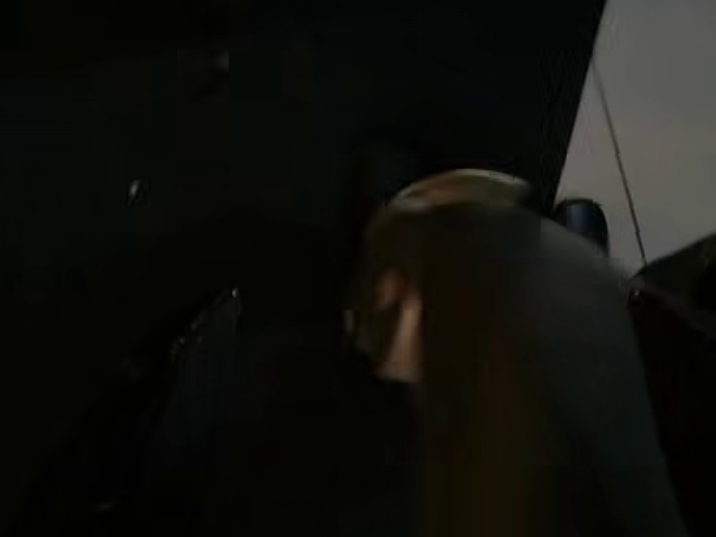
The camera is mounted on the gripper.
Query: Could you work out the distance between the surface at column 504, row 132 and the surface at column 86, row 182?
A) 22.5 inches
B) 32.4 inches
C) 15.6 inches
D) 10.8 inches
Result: C
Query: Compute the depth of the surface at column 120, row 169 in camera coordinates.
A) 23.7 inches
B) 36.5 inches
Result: A
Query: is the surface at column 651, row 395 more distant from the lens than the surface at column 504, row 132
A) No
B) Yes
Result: A
